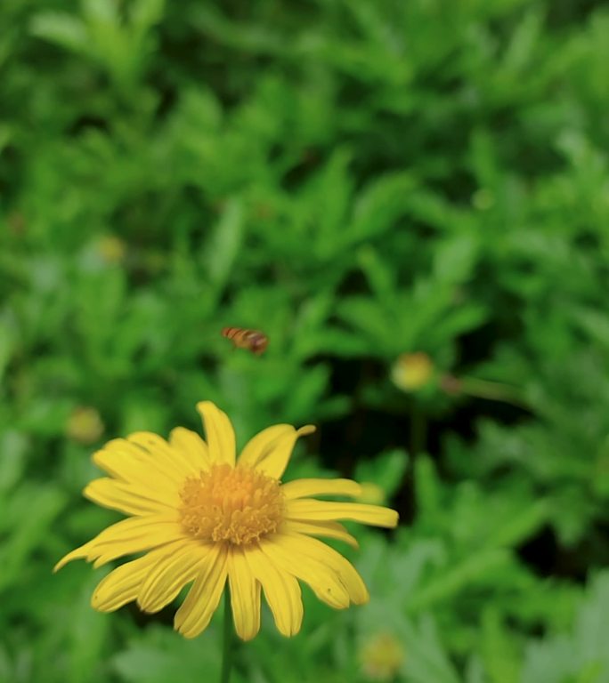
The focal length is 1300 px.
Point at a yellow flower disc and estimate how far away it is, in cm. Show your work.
Position in the image: (231, 505)
Edge pixels: (182, 507), (282, 503)
Apparent size = √((282 - 182)² + (507 - 503)²) = 100 px
Real size ≈ 1.6 cm
Distance = focal length × real size / apparent size = 1300 × 1.6 / 100 = 20.8 cm
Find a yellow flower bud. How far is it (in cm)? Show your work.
Position in the image: (382, 656)
Edge pixels: (371, 679), (391, 634)
Apparent size = √((391 - 371)² + (679 - 634)²) = 49 px
Real size ≈ 1.1 cm
Distance = focal length × real size / apparent size = 1300 × 1.1 / 49 = 29.2 cm
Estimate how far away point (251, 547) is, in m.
0.20
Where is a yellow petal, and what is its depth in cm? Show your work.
Position in the image: (126, 539)
Edge pixels: (55, 565), (177, 523)
Apparent size = √((177 - 55)² + (565 - 523)²) = 129 px
Real size ≈ 2.0 cm
Distance = focal length × real size / apparent size = 1300 × 2.0 / 129 = 20.2 cm
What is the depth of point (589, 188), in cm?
38.6
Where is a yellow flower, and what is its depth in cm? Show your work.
Position in the image: (221, 526)
Edge pixels: (85, 494), (394, 524)
Apparent size = √((394 - 85)² + (524 - 494)²) = 310 px
Real size ≈ 4.9 cm
Distance = focal length × real size / apparent size = 1300 × 4.9 / 310 = 20.5 cm
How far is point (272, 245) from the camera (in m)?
0.41
